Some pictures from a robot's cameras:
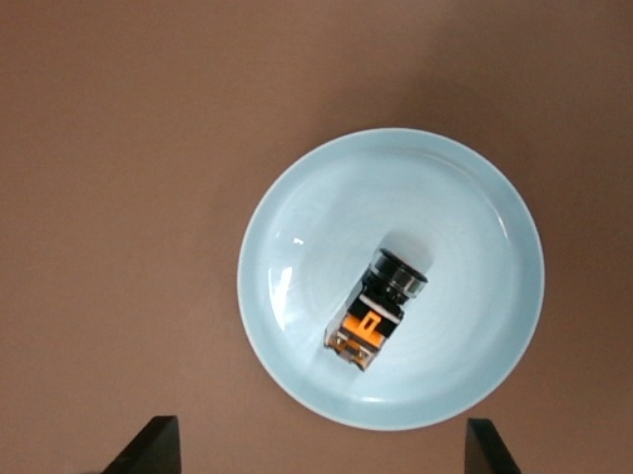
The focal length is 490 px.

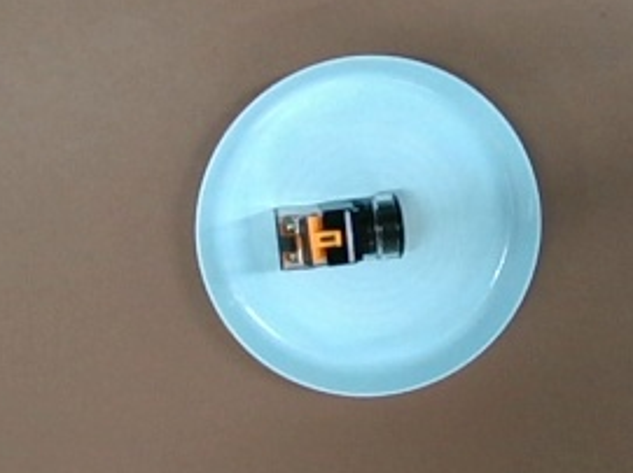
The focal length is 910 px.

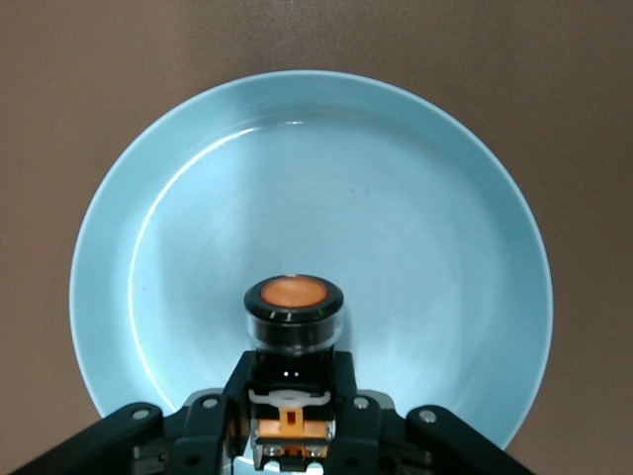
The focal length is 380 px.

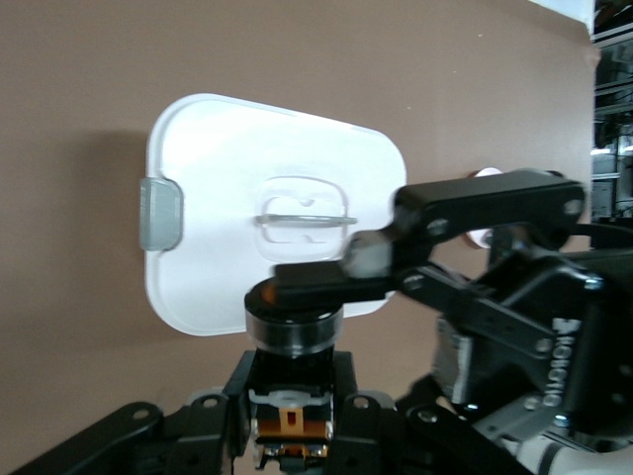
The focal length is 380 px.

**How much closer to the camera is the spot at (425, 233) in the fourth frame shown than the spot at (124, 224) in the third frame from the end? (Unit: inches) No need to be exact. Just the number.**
14

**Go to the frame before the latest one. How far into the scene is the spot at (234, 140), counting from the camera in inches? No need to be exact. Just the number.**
6

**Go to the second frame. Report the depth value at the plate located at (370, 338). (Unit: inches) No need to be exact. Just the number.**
20

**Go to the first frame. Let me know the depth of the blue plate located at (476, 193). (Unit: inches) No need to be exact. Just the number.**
11

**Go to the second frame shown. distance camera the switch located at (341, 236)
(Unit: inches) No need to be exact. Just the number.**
18

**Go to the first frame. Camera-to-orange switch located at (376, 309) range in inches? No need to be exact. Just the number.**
11

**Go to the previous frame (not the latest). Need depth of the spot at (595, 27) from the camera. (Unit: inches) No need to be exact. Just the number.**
6

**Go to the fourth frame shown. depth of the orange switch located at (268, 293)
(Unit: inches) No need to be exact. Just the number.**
5

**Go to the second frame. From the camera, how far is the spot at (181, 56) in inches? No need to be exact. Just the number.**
19

